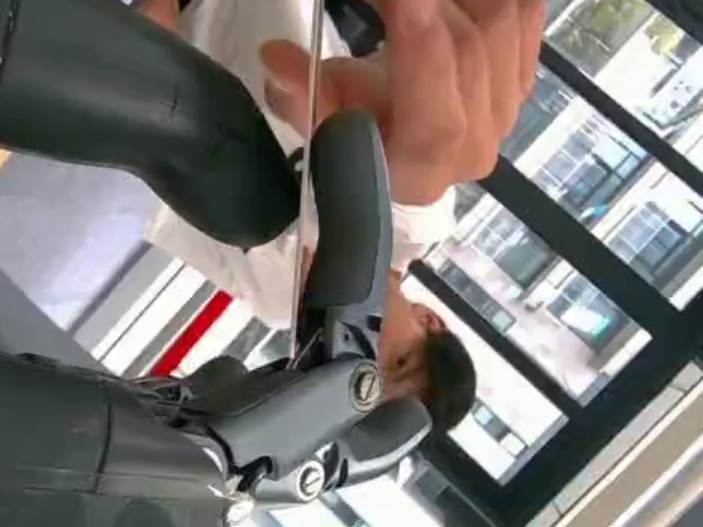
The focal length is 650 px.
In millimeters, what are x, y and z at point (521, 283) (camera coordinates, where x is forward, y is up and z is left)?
(3449, -100, -883)

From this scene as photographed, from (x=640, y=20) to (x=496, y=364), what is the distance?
1879 millimetres

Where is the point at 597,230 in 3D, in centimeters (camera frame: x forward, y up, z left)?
(336.7, 17.0, -124.1)

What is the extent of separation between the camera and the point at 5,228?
2.238 m

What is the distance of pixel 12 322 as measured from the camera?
1272 millimetres

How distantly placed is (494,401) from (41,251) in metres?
2.414

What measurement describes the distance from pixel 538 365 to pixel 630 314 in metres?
0.519

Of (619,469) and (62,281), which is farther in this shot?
(619,469)

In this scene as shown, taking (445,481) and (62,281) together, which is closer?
(62,281)

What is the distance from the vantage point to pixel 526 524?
344.3cm

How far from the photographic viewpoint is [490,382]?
3.589m

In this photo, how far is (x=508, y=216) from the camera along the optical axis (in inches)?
135.03

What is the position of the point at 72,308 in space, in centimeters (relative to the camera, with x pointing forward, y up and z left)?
(326.8, -23.2, 143.6)

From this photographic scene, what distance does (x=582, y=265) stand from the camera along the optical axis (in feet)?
10.855

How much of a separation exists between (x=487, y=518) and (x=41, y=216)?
264.7 cm

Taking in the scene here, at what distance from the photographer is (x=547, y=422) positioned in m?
3.520

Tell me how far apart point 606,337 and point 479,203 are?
0.928 metres

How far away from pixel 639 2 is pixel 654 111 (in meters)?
0.542

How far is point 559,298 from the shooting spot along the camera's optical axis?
11.209 feet

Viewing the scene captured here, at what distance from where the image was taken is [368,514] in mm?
3775
